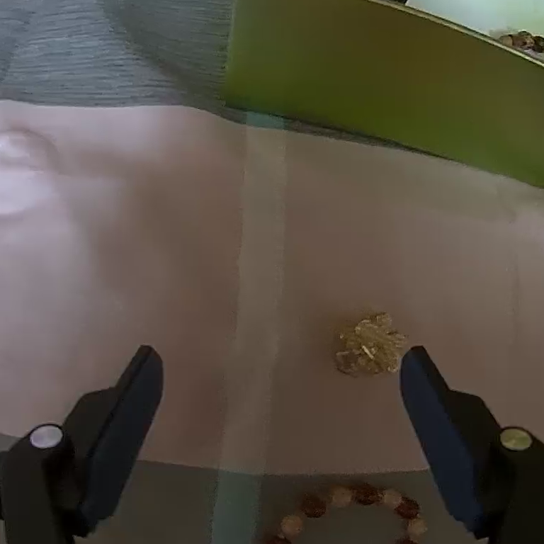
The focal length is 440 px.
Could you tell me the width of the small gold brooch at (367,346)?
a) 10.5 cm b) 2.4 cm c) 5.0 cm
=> b
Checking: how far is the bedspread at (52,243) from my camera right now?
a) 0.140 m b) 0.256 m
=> a
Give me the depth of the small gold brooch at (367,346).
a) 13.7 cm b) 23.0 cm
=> a
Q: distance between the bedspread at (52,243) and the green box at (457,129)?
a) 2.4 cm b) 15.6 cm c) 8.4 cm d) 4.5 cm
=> b
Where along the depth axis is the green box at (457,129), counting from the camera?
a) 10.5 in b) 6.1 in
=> b
